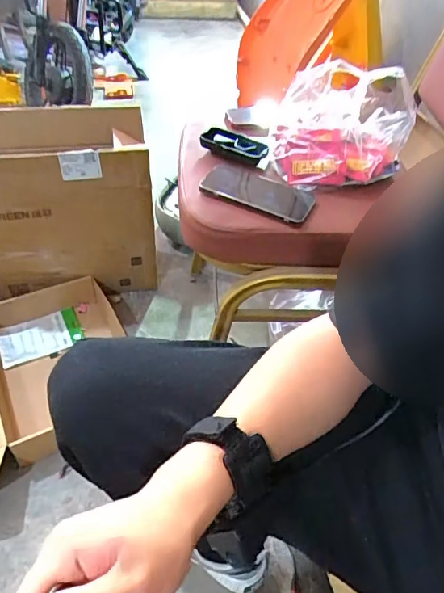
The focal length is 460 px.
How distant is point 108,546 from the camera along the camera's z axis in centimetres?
23.1

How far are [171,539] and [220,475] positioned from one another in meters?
0.057

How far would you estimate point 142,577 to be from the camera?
22.9cm

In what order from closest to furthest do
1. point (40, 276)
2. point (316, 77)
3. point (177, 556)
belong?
1. point (177, 556)
2. point (316, 77)
3. point (40, 276)

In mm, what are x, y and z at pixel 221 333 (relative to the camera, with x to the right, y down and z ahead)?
(-1, 59, 737)

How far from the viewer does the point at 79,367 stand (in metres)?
0.399

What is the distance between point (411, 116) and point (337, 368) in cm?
49.1

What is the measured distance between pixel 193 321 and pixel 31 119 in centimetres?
58.5

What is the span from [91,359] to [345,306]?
23.0 centimetres

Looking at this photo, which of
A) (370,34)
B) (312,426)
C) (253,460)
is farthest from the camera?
(370,34)

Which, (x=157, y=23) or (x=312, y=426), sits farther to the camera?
(x=157, y=23)

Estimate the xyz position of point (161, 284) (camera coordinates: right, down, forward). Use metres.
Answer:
(-0.169, -0.032, 1.261)

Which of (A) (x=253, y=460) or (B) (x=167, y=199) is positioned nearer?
(A) (x=253, y=460)

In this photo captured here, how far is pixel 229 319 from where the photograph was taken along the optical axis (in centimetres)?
72.6

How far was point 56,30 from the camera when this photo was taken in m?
1.328

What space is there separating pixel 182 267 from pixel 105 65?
46.42 inches

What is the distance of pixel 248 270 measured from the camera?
0.686 m

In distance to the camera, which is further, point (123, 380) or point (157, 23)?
point (157, 23)

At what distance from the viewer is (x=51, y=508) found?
0.809 m

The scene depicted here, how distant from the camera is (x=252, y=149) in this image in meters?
0.745

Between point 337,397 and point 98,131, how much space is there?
90.1 centimetres

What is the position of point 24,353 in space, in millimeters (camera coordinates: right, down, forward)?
(-450, 130, 1039)

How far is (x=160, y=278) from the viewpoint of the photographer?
127.2 cm
